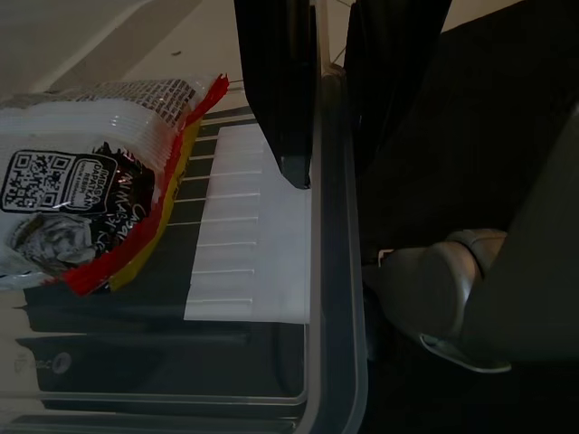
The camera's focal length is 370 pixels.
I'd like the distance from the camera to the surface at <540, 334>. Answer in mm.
191 millimeters
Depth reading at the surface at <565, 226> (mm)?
145 millimeters
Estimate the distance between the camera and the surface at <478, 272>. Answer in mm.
240 millimeters
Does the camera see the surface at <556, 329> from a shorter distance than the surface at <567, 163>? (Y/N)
N
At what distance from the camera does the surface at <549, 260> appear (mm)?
163 millimeters
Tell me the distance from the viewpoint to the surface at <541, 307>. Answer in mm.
181 millimeters
